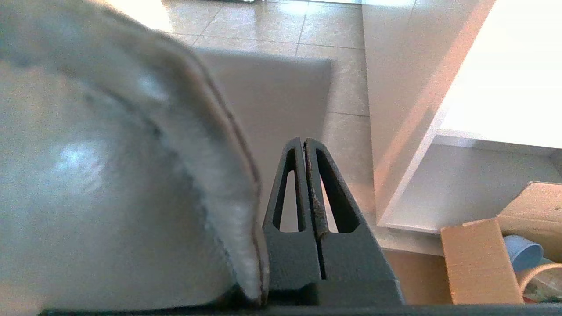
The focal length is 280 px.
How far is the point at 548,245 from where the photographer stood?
555mm

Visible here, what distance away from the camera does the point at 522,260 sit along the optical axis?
1.839 feet

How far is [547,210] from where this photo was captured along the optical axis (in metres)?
0.513
